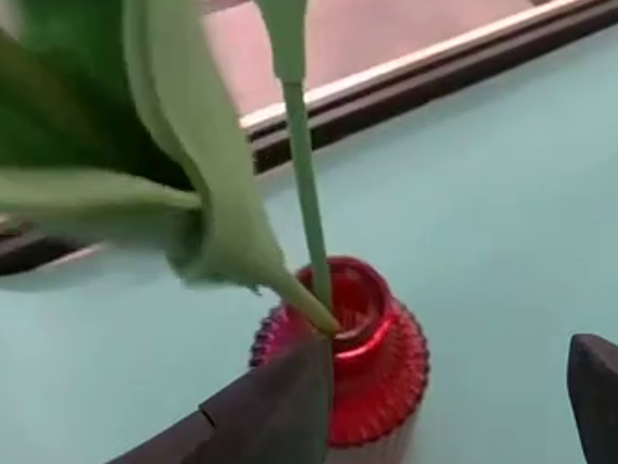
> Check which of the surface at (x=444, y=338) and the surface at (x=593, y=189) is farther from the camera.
Looks like the surface at (x=593, y=189).
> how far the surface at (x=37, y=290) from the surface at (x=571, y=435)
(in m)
Estimated: 0.263 m.
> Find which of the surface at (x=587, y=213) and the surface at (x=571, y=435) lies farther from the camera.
Looks like the surface at (x=587, y=213).
